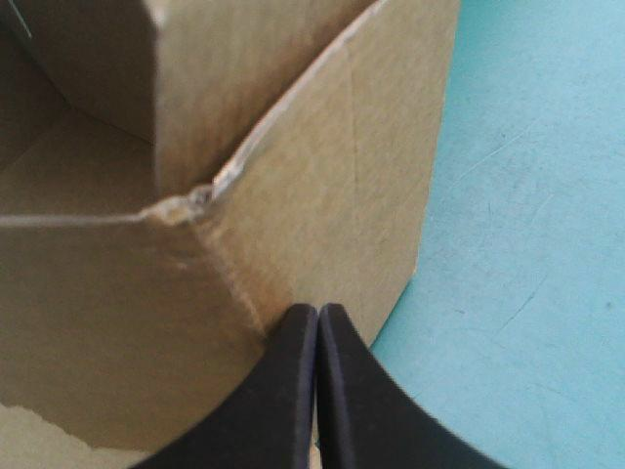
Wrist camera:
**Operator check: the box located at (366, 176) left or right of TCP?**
Right

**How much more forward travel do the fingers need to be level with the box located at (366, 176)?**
~3.3 centimetres

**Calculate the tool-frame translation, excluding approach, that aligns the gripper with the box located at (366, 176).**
1.5 centimetres right, then 3.3 centimetres up

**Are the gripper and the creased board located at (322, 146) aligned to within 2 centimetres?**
No

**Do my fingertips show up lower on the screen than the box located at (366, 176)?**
Yes

